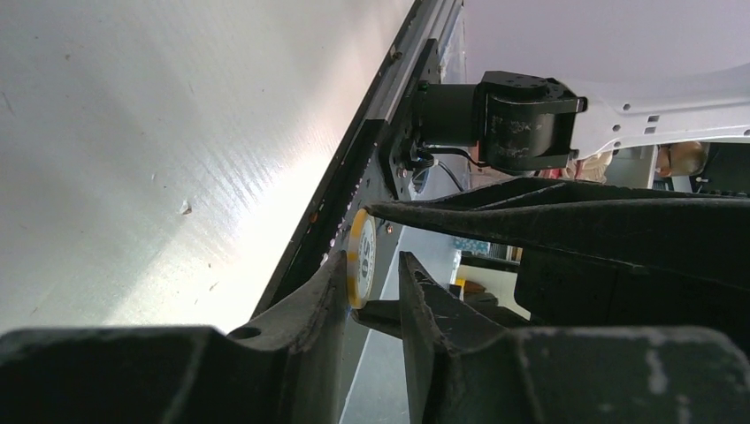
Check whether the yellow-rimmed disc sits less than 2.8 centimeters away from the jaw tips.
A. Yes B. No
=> A. Yes
